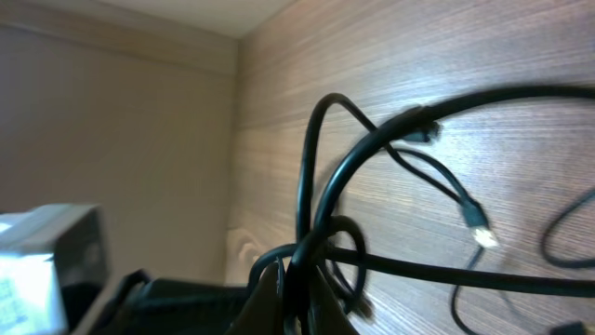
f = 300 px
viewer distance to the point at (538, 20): 0.276 metres
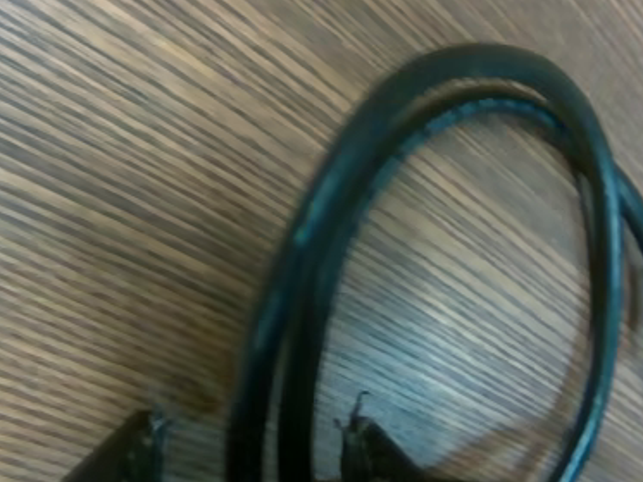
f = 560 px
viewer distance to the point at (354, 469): 0.092 metres
